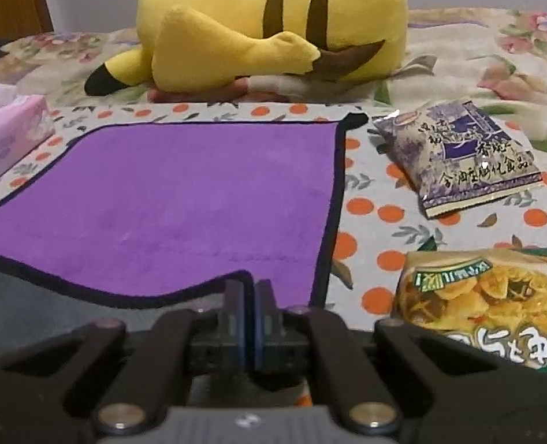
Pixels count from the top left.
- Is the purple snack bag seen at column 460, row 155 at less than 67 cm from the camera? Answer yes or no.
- Yes
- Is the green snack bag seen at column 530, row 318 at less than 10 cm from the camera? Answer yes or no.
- No
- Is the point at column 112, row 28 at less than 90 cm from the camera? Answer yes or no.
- No
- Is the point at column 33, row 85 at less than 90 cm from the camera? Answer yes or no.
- Yes
